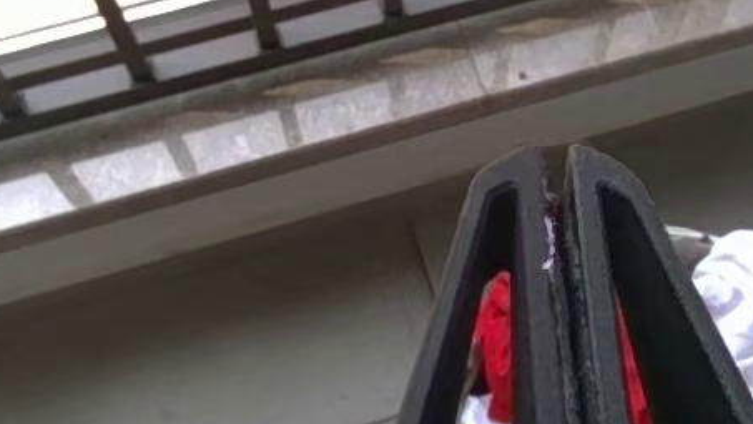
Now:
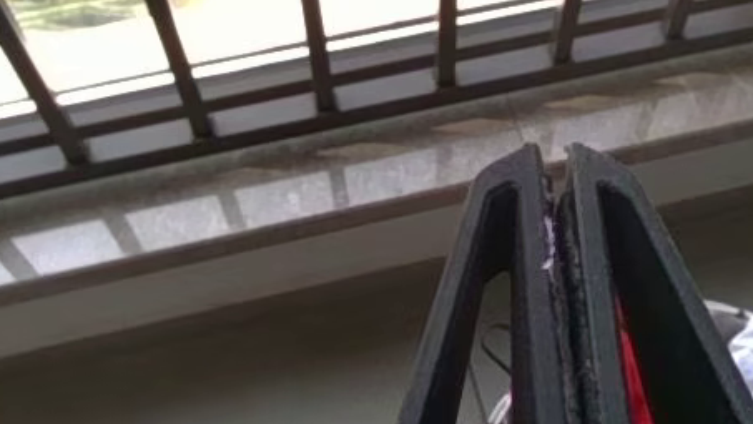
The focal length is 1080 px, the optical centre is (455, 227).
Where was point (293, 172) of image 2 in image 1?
[240, 113]
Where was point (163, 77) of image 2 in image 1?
[95, 22]
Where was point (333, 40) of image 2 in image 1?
out of view
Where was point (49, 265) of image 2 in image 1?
out of view
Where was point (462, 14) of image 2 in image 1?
out of view
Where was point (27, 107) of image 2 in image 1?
out of view
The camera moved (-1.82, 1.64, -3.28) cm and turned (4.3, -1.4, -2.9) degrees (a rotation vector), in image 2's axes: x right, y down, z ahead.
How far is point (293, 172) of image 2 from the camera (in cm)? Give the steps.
Match in image 1: (240, 113)
Lens distortion: small
Without the rotation = (240, 113) rotated by (-4.3, 1.4, 2.9) degrees = (272, 185)
Shift in x = 272 - 293 = -21 px
Pixels from centre = 272 - 455 = -183 px
Depth = (focal length · move right - pixels from centre · move ahead) / shift = (1080 · (-1.82) - (-183) · (-3.28)) / (-21) = (-1965.6 - 600.24) / (-21) = -2565.84 / (-21) = 122.2 cm
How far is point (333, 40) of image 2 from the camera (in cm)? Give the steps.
Match in image 1: out of view, so can't triangulate
Depth by eye ≈ 122.4 cm
